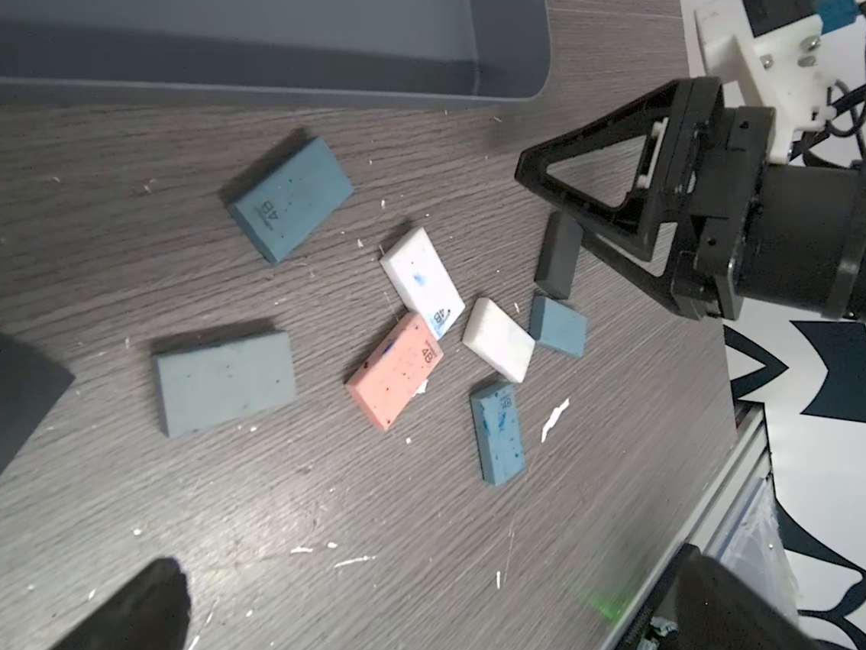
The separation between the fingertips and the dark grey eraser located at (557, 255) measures 0.247 metres.
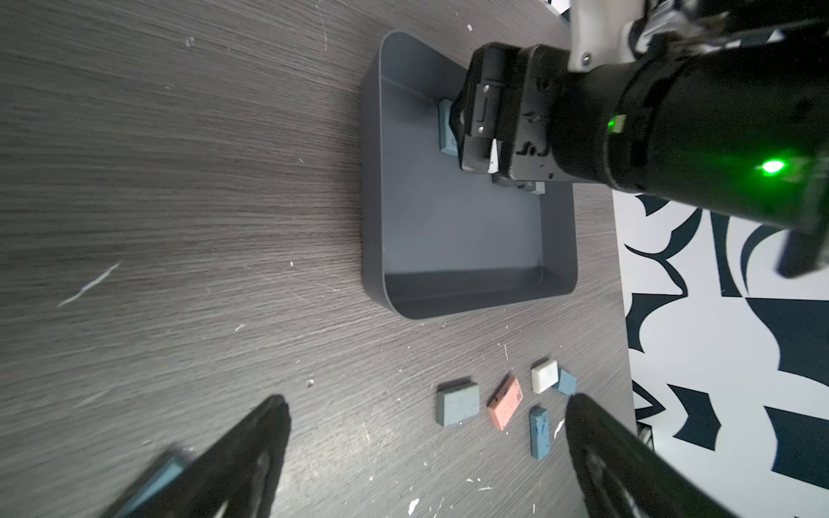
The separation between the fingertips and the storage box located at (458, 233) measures 0.197 metres.
